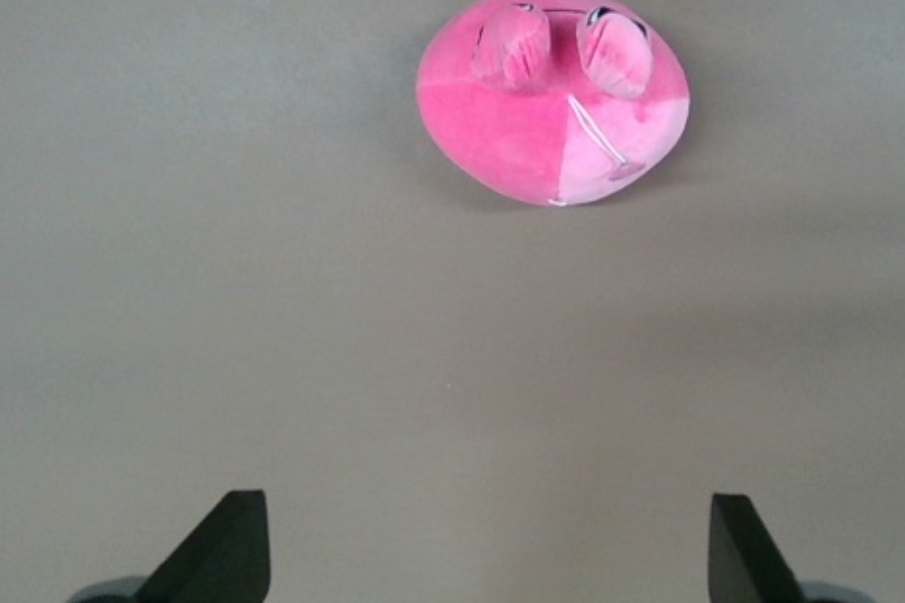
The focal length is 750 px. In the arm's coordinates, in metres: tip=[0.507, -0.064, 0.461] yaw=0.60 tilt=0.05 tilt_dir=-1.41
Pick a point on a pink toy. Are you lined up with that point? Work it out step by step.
Pink toy: pixel (554, 93)
Going straight down, the gripper lands at: (535, 258)
Error right in the picture ≈ 0.017 m
Error up in the picture ≈ 0.122 m
Picture right, in the arm's axes = (cos(yaw), sin(yaw)) = (cos(0.60), sin(0.60)) = (0.825, 0.565)
Picture up, in the arm's axes = (-sin(yaw), cos(yaw)) = (-0.565, 0.825)
Move = error right × picture right + error up × picture up = 0.017 × (0.825, 0.565) + 0.122 × (-0.565, 0.825) = (-0.055, 0.110) m
Goal = tip + move = (0.507, -0.064) + (-0.055, 0.110) = (0.452, 0.046) m
Length of the move = √((-0.055)² + 0.110²) = 0.123 m
Lined up (within 0.02 m)? 0.123 ≥ 0.02, so no
